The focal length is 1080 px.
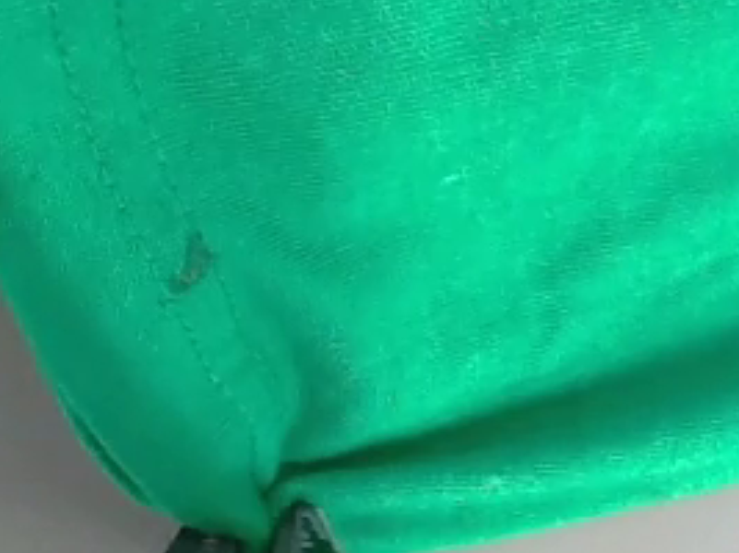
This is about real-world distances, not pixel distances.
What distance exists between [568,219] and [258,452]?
0.048 m

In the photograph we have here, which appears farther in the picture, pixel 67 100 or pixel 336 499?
pixel 336 499

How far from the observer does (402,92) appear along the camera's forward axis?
12.4 centimetres

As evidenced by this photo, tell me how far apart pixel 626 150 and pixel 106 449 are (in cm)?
7.2

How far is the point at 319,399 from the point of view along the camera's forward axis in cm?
13.8

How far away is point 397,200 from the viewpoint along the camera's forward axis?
12.9cm

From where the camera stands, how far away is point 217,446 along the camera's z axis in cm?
13.6

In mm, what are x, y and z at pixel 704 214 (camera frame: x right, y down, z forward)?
(40, -7, 136)

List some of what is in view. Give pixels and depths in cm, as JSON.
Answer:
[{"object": "green t-shirt", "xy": [513, 92], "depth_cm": 12.6}]

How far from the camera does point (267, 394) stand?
0.447 feet

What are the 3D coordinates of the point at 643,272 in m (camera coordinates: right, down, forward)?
(0.033, 0.000, 0.138)

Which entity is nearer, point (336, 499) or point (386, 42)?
point (386, 42)

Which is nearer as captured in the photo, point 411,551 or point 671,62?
point 671,62

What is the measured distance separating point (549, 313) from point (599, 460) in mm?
22

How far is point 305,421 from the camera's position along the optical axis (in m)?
0.139

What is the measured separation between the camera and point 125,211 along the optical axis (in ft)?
0.407

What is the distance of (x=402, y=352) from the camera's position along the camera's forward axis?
0.137 meters

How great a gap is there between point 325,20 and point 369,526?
67 millimetres
